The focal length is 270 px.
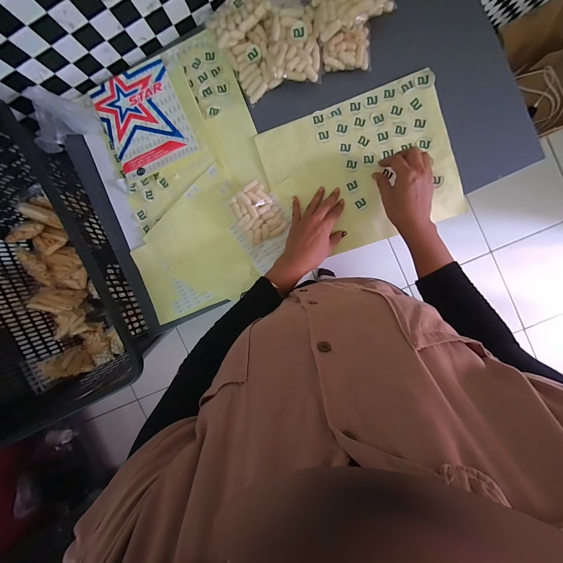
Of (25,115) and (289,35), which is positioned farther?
(25,115)

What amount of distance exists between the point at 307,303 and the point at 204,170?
367mm

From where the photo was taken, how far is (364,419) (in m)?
0.19

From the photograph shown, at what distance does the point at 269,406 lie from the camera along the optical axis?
0.22 meters

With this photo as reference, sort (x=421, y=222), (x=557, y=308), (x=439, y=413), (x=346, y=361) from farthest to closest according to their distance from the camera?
(x=557, y=308) → (x=421, y=222) → (x=346, y=361) → (x=439, y=413)

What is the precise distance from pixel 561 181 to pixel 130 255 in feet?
5.62

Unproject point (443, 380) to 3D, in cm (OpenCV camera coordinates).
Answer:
(12.4, 7.6, 20.8)

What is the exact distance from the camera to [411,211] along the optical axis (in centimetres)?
42.3

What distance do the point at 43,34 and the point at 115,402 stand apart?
160.5cm

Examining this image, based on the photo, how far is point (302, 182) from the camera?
51.3cm

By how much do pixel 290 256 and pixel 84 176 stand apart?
0.47m

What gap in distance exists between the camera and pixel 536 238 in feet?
4.29

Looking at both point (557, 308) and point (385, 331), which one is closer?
point (385, 331)

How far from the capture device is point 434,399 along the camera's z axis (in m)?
0.19

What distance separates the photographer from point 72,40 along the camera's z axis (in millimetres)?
452

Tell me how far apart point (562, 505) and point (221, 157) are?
58.3 centimetres

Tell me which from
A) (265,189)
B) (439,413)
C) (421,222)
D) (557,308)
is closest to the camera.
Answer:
(439,413)

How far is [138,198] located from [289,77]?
0.36m

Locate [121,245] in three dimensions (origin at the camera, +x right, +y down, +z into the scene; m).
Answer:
(-0.325, -0.074, 0.548)

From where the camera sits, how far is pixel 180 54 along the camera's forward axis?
0.51 metres

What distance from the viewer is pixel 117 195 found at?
0.54 m

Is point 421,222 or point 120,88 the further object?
point 120,88

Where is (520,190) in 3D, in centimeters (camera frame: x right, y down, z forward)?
(111.4, -42.2, 126.0)
